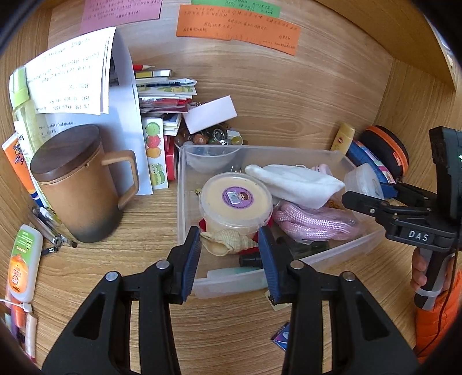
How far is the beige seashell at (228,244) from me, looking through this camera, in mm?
144 millimetres.
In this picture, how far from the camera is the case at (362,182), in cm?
14.6 centimetres.
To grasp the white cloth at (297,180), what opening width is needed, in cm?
4.0 centimetres.
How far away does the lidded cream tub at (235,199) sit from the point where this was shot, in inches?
6.3 inches.
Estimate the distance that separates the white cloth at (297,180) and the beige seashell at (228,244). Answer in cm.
9.0 centimetres.
